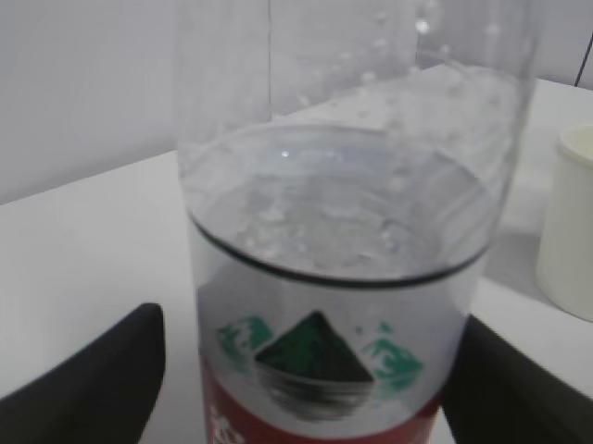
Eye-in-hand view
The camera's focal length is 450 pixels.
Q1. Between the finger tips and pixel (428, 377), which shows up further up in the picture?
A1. the finger tips

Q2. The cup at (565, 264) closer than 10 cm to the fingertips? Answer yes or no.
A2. no

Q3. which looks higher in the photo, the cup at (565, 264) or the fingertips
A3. the cup at (565, 264)

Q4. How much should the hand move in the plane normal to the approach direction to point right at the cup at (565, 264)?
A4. 13.3 cm to the right / 3.7 cm down

